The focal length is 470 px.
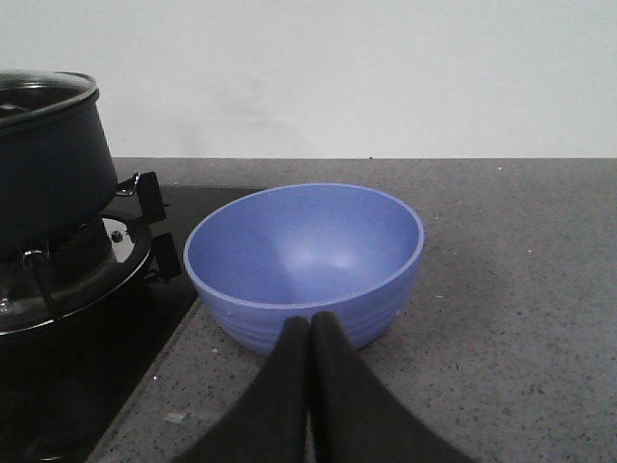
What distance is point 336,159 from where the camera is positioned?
1.929 ft

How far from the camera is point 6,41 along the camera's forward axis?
1.981 ft

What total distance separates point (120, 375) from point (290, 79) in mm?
388

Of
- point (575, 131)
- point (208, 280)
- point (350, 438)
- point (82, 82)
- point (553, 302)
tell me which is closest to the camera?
point (350, 438)

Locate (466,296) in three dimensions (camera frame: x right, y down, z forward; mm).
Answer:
(110, 54, 339)

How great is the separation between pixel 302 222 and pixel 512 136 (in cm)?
32.1

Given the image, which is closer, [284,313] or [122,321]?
[284,313]

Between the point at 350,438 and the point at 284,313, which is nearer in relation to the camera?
the point at 350,438

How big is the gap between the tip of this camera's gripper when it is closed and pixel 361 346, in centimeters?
16.8

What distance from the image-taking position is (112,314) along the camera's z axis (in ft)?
1.15

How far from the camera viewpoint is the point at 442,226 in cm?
42.7

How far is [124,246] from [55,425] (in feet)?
0.58

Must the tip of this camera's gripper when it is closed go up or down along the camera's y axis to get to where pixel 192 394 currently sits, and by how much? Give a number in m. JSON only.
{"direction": "down", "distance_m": 0.071}

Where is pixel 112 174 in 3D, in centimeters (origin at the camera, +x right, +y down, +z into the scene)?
(-16.1, -3.8, 38.2)

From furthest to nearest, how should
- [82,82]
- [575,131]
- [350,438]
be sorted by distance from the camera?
[575,131], [82,82], [350,438]

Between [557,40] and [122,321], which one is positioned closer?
[122,321]

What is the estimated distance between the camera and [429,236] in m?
0.41

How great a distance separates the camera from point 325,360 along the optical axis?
0.293 ft

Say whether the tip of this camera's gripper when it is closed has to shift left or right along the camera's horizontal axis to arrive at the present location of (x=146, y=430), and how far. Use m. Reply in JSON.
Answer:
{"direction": "left", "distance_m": 0.092}

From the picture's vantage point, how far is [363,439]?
65mm

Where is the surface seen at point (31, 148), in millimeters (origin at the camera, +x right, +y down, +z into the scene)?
(-178, -47, 301)

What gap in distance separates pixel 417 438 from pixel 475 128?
0.54m

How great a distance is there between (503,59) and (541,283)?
0.28 metres

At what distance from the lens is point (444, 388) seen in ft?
0.89

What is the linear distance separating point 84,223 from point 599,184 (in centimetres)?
46.9

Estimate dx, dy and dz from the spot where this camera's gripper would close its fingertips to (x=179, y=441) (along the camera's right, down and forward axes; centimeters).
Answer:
(-7.2, 8.6, 13.8)

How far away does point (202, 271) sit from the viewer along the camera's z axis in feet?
0.96
